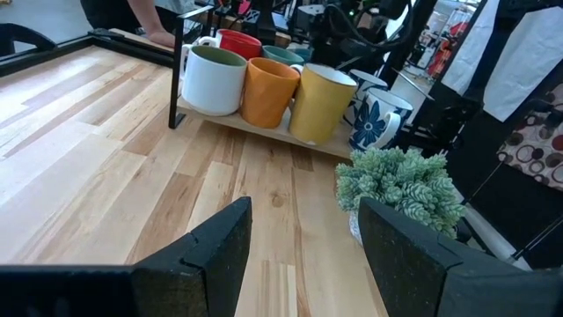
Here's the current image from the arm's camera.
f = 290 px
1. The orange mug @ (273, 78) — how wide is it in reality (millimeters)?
That'd be about 77 mm.
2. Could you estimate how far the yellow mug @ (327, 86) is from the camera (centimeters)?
It's roughly 45.0 cm from the lens.
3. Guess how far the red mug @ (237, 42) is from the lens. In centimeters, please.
It's 53.9 cm away.
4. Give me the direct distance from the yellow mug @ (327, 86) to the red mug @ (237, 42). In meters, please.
That's roughly 0.209 m.
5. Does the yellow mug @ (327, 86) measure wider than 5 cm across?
yes
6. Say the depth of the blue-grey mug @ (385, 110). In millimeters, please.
It's about 472 mm away.
